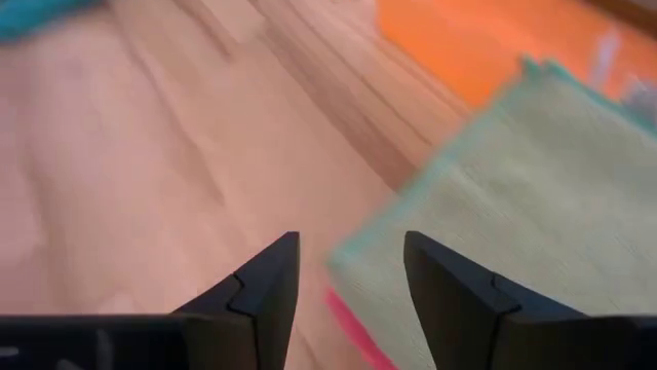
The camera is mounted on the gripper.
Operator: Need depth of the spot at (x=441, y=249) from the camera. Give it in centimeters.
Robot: The depth is 9.1 cm.
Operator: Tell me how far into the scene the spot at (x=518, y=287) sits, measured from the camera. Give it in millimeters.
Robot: Close to 69 mm.
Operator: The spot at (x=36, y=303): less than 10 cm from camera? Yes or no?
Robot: no
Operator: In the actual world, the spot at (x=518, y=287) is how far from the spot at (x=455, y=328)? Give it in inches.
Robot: Roughly 0.7 in in a straight line.
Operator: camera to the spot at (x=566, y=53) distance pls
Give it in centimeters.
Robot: Roughly 29.5 cm.
